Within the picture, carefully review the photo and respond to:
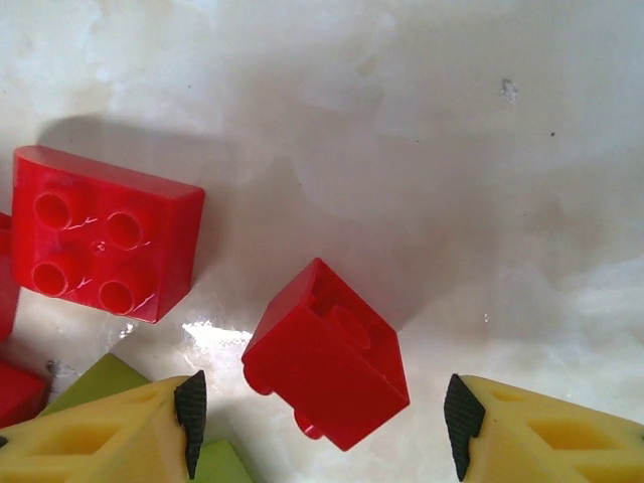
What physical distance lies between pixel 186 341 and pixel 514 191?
0.328 ft

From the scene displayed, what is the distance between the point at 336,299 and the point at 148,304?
0.045m

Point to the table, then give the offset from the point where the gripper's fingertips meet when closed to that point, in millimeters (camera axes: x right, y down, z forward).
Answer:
(453,151), offset (32, -59, 4)

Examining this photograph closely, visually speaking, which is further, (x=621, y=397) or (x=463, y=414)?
(x=621, y=397)

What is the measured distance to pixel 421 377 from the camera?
115 millimetres

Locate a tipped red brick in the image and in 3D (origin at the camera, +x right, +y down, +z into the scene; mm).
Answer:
(327,367), at (1, 25, 82)

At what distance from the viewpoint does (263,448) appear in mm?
126

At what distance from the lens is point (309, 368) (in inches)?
3.23

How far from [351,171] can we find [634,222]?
7.2 centimetres

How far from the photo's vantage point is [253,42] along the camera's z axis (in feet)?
0.310

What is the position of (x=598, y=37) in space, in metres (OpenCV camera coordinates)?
(0.062, -0.047, 0.088)

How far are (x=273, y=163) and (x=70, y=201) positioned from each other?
47 millimetres

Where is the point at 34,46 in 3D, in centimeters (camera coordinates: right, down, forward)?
(-7.2, -5.0, 9.8)

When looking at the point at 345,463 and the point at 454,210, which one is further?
the point at 345,463

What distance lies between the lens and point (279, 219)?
4.16 inches

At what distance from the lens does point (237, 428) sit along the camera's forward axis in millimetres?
125

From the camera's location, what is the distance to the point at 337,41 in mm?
93

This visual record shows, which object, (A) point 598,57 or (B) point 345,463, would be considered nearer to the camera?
(A) point 598,57

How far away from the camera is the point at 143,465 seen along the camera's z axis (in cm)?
6.5
